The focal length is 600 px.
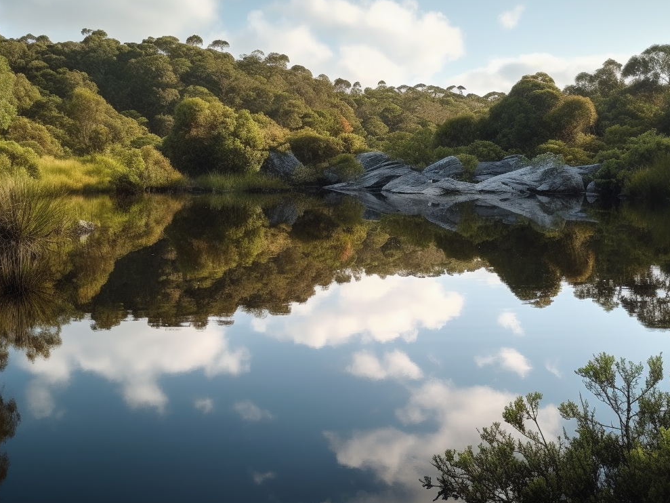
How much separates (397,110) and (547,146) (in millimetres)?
33814

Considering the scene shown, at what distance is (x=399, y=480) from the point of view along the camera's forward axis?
9.85 ft

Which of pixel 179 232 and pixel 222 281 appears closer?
pixel 222 281

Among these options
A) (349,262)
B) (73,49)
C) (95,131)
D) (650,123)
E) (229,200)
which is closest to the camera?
(349,262)

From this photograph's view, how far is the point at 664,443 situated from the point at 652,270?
23.2 feet

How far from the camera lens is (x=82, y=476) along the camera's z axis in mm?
3133

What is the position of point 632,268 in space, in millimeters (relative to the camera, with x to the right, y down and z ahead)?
(4392, 246, 8505)

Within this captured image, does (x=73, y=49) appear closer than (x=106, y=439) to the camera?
No

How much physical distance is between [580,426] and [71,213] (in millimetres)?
13050

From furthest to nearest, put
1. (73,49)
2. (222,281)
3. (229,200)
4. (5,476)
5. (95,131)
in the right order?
(73,49) → (95,131) → (229,200) → (222,281) → (5,476)

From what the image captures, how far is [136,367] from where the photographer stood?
481cm

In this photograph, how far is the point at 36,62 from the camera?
48.6 metres

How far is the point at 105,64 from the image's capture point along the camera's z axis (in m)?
53.9

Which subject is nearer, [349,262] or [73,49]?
[349,262]

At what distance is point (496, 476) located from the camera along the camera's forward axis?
257cm

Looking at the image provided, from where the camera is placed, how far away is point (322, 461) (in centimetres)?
322

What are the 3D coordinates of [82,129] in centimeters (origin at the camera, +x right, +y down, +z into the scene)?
(-1649, -802, 4157)

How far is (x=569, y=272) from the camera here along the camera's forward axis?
27.7 feet

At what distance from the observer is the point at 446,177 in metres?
32.8

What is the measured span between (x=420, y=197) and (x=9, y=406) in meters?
26.2

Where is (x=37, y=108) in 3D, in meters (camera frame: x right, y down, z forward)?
(-19.80, -9.59, 42.69)

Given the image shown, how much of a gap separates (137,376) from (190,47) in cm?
6109

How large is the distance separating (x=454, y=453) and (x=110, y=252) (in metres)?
8.90
